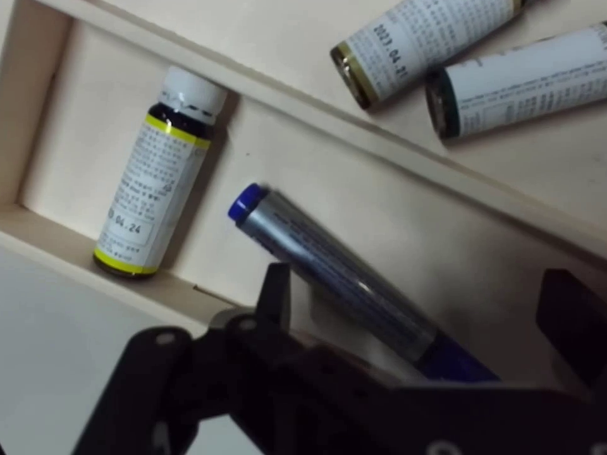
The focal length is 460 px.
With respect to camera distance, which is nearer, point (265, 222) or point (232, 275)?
point (265, 222)

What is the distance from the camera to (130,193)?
166 mm

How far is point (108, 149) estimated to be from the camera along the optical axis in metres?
0.188

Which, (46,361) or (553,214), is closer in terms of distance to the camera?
(553,214)

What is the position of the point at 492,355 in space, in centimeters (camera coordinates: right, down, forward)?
(7.6, 5.2, 18.2)

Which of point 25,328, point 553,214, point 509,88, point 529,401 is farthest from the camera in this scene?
point 25,328

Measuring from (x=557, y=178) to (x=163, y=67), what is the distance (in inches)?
6.01

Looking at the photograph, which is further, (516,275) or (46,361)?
(46,361)

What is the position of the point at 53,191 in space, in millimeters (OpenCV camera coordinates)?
(-101, -14, 195)

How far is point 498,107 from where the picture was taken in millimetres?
145

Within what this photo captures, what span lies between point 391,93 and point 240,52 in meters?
0.059

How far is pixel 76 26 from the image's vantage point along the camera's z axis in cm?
18.0

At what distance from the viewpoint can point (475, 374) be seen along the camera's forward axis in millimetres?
168

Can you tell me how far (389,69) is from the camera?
148 mm

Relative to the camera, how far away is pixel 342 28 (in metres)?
0.167

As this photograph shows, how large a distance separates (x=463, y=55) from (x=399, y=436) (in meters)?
0.134

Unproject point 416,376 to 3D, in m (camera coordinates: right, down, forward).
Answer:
(0.046, 0.061, 0.187)

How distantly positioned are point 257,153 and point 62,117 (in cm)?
7.8

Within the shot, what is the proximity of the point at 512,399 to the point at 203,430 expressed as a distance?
6.28 inches

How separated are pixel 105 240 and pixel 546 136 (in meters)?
0.163

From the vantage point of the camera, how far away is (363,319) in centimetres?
17.0

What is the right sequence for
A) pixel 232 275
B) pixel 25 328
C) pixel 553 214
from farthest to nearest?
pixel 25 328
pixel 232 275
pixel 553 214

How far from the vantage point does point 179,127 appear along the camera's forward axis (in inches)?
6.36
